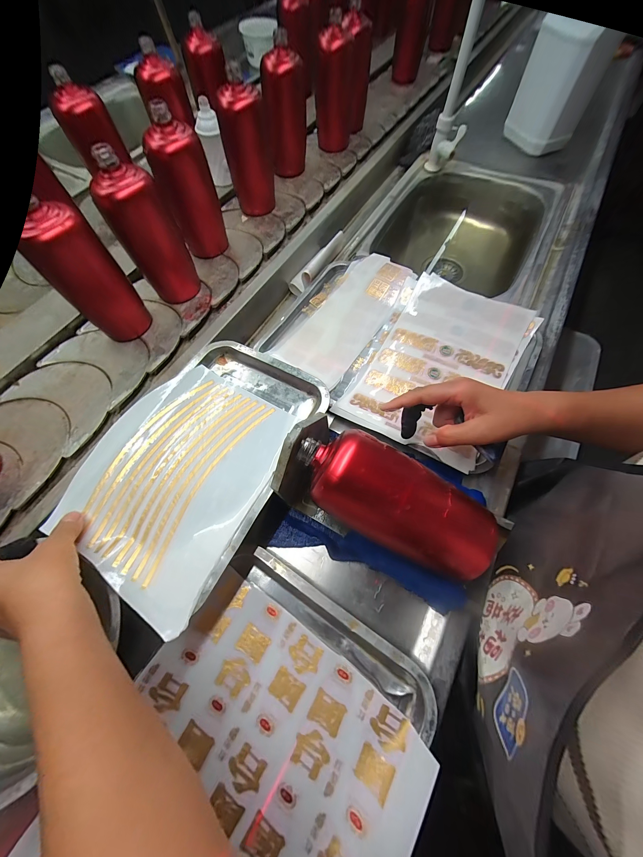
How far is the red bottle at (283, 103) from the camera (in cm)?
59.3
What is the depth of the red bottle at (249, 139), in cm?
52.8
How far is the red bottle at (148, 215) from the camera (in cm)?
41.7
